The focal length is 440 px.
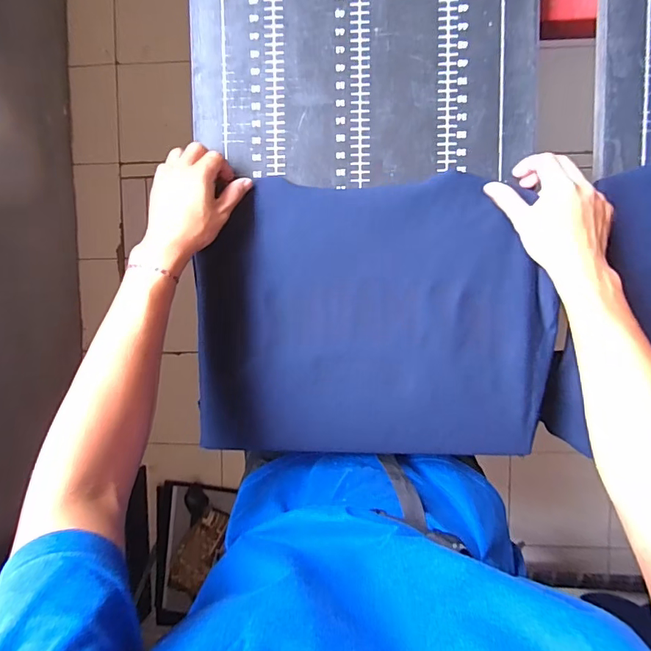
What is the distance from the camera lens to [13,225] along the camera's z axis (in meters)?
1.210

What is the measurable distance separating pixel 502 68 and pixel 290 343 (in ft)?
1.325

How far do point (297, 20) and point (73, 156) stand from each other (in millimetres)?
1235

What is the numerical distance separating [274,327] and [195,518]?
1.268 metres

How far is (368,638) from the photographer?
12.52 inches

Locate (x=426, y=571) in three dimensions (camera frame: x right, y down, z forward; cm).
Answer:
(7.5, 18.2, 37.0)

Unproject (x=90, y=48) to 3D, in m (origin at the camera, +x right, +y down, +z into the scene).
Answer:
(-0.769, -0.908, 1.281)

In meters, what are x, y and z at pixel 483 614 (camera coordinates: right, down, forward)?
(0.099, 0.179, 0.316)

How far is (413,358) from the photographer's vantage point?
1.807 feet

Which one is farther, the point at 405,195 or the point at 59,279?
the point at 59,279

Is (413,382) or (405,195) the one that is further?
(413,382)

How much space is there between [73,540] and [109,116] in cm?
144.0

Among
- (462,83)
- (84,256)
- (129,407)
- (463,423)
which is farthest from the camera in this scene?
(84,256)

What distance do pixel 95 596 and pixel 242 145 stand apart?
1.424ft

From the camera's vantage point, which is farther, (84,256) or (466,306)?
(84,256)

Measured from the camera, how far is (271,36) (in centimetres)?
46.8

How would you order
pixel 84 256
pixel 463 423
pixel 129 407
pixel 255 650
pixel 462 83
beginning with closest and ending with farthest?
pixel 255 650 < pixel 129 407 < pixel 462 83 < pixel 463 423 < pixel 84 256

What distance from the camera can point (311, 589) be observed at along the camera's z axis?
35.0 cm

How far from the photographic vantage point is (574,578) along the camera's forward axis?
4.906ft

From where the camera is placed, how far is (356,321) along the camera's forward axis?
534 mm

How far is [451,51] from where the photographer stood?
47.8 cm

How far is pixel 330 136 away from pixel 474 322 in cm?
28.0

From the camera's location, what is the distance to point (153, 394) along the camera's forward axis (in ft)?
1.379
